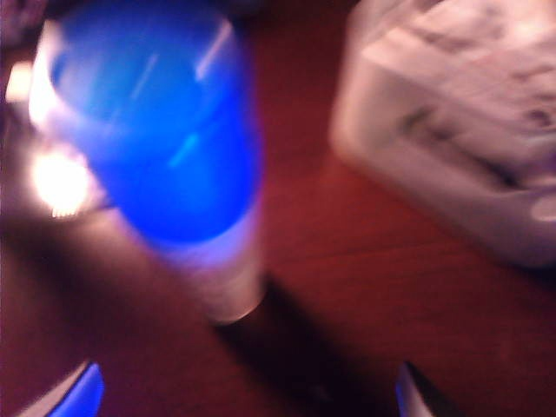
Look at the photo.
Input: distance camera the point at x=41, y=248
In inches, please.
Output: Around 7.7 in.
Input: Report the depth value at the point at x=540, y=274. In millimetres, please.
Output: 207 mm.
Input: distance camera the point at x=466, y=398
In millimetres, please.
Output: Approximately 179 mm.
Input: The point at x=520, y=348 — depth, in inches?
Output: Roughly 7.5 in.
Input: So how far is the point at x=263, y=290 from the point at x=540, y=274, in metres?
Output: It's about 0.145 m.
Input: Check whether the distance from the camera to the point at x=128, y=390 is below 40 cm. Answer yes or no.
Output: yes
